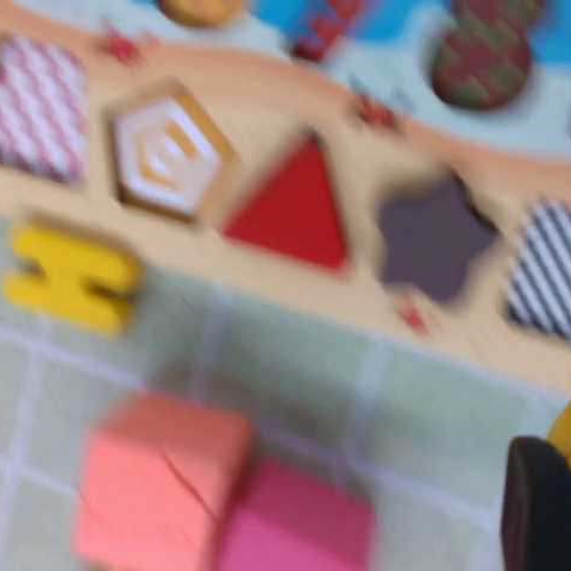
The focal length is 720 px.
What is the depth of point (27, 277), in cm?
21.4
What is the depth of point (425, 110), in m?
0.193
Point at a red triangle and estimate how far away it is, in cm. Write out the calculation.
Pixel: (290, 219)
Edges: (283, 253), (318, 142)
Size in pixels = sqrt((318 - 283)^2 + (253 - 142)^2) = 116 px
True size: about 3.2 cm
Distance from the camera = focal length * true size / size in pixels = 720 * 3.2 / 116 = 19.9 cm
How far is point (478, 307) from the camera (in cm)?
20.4
